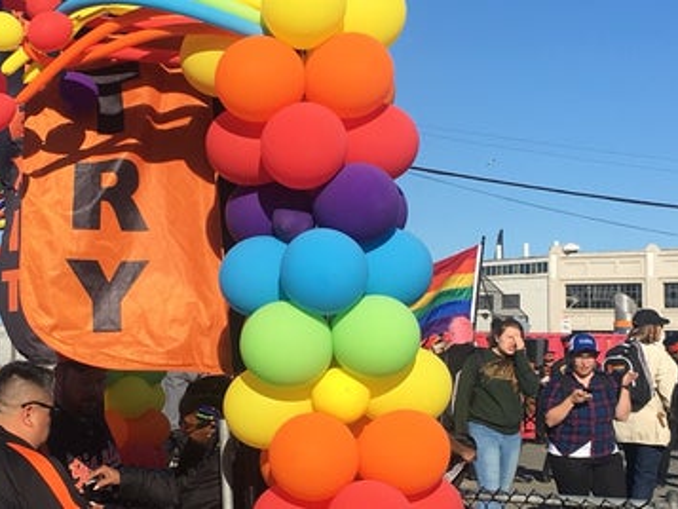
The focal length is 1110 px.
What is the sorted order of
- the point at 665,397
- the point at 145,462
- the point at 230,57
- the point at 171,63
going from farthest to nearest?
the point at 665,397
the point at 145,462
the point at 171,63
the point at 230,57

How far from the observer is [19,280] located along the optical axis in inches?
193

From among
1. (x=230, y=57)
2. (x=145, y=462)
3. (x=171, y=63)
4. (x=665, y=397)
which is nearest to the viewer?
(x=230, y=57)

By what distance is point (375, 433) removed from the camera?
4176 millimetres

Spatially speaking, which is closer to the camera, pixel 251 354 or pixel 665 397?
pixel 251 354

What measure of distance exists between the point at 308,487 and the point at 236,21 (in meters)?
1.80

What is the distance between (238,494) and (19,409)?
136cm

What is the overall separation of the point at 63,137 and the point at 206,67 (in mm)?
998

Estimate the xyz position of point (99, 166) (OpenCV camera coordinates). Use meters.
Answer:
(-1.10, -0.41, 5.01)

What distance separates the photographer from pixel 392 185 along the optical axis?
4267 millimetres

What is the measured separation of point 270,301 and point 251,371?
0.28 meters

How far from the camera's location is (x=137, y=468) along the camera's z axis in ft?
16.6

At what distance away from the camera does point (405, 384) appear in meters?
4.34

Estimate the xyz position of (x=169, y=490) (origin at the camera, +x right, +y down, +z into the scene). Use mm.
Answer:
(-762, 1071, 4969)

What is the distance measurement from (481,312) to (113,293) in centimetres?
2916

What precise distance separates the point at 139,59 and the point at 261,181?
0.92m

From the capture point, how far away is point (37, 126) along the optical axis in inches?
195

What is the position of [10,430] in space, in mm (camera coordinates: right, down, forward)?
(-1106, 594, 3648)

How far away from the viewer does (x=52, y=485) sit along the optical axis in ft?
11.6

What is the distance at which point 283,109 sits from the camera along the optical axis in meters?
4.18

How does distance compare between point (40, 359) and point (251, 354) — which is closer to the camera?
point (251, 354)

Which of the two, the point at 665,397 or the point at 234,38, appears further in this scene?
the point at 665,397

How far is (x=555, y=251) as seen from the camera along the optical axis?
71.2 metres
